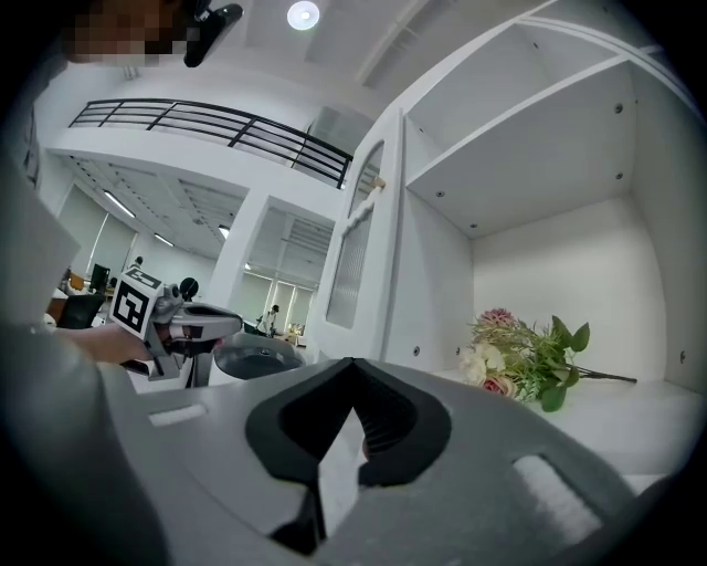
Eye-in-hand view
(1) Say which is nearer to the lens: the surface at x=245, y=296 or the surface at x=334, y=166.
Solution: surface at x=334, y=166
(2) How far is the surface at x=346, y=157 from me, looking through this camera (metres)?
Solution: 2.12
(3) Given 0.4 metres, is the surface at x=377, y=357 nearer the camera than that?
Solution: yes
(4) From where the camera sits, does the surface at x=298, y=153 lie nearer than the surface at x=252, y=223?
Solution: no
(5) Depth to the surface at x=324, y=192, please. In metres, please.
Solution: 1.74
